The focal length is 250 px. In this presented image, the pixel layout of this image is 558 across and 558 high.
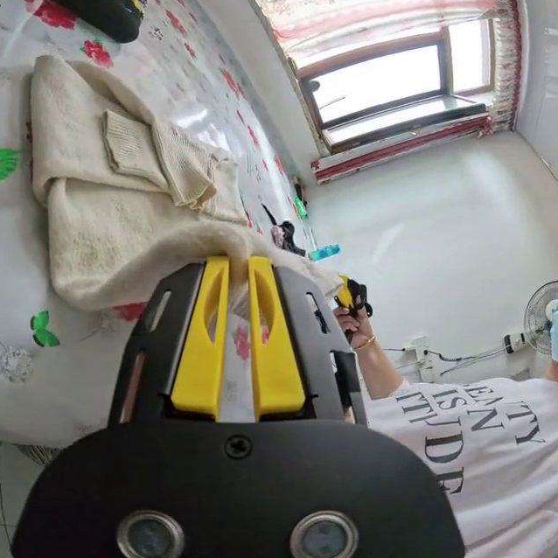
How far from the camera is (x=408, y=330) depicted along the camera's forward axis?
1638 mm

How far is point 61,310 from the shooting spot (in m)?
0.19

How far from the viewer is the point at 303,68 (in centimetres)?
160.9

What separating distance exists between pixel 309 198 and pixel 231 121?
5.294 feet

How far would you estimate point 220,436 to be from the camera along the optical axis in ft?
0.17

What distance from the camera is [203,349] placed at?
7.5 cm

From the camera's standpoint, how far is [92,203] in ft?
0.78

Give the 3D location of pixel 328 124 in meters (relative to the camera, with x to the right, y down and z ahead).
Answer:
(0.542, -1.521, 2.153)

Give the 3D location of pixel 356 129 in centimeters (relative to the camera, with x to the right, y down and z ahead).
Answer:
(81.5, -144.3, 211.5)

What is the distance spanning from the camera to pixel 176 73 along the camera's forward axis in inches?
21.88

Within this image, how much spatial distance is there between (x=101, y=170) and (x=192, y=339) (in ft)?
0.99

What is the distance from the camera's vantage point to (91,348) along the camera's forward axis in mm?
217

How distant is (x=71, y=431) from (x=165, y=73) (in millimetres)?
833

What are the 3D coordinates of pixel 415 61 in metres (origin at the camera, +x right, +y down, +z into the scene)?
(1.378, -1.946, 1.547)

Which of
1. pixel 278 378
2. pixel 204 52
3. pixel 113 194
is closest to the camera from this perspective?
pixel 278 378

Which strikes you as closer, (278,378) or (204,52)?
(278,378)

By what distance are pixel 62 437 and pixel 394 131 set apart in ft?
7.38

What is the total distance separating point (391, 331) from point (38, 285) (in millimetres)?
1881

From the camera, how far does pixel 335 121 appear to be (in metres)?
2.13

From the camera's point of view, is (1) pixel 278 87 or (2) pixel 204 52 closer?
(2) pixel 204 52

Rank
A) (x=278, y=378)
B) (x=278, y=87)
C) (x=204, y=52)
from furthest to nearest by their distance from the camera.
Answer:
(x=278, y=87) > (x=204, y=52) > (x=278, y=378)

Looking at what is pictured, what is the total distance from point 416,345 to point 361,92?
2.23 meters

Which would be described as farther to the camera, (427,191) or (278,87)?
(427,191)
